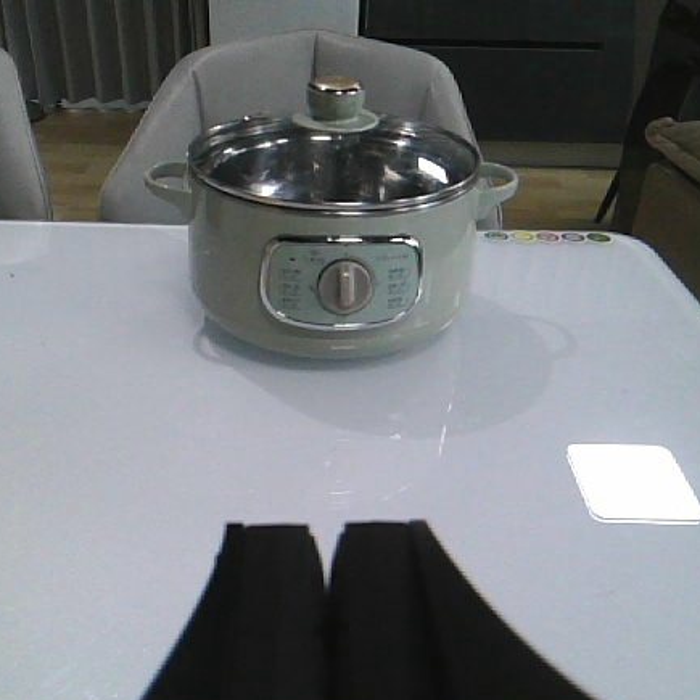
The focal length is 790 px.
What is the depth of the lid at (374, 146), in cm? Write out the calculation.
Real size ≈ 23.0 cm
Edges: (202, 136), (477, 153)
Size in pixels = √((477 - 202)² + (153 - 136)²) = 276 px
Depth = focal length × real size / size in pixels = 790 × 23.0 / 276 = 65.8 cm
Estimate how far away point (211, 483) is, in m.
0.518
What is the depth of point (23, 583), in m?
0.446
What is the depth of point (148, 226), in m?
0.865
